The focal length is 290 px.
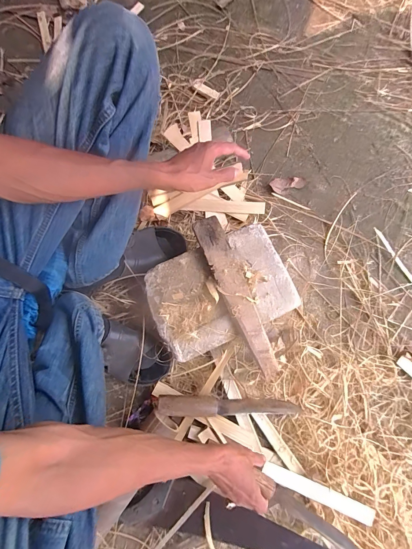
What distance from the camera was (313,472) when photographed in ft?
1.891

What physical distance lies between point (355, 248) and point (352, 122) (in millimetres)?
357

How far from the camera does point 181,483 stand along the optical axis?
573mm

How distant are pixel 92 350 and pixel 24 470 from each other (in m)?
0.237

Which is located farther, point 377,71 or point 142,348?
point 377,71

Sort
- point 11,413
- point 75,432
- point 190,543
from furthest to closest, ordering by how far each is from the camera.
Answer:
point 190,543, point 11,413, point 75,432

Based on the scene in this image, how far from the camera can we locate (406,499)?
0.563m

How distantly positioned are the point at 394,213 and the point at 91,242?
720 mm

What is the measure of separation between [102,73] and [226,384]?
1.876ft

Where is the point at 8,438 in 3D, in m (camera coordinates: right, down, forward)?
(-0.178, 0.147, 0.259)

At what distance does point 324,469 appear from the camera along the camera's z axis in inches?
22.52

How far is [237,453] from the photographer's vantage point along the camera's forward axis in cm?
44.8

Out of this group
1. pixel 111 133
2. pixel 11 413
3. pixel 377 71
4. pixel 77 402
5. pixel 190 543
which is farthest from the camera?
pixel 377 71

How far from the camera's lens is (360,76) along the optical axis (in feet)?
2.642

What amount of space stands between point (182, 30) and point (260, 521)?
1188 mm

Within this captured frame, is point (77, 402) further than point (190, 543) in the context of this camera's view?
No

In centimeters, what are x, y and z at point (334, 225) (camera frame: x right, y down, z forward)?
(31.8, -12.0, 71.2)

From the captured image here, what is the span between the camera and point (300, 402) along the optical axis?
620mm

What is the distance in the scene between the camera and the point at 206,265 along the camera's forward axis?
0.589 m

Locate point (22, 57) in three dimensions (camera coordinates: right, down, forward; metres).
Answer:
(-0.493, -0.583, 0.774)

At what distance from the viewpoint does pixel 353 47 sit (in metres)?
0.823

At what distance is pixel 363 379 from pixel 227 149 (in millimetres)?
557

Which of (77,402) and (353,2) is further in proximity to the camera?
(353,2)
